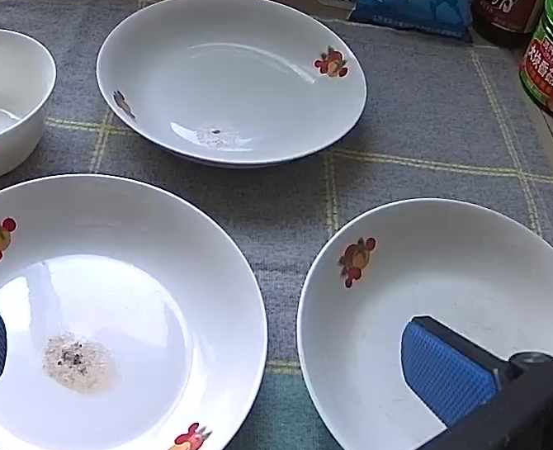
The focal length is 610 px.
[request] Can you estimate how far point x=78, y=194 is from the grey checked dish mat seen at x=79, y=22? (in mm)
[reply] That's roughly 209 mm.
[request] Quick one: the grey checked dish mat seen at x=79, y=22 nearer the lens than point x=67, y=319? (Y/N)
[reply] N.
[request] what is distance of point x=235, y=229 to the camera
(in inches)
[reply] About 14.3 in.
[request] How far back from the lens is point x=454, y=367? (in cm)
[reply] That's 11.2 cm.
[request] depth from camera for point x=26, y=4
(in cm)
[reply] Somewhere near 47.2 cm.
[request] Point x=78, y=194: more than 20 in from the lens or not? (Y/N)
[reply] N.
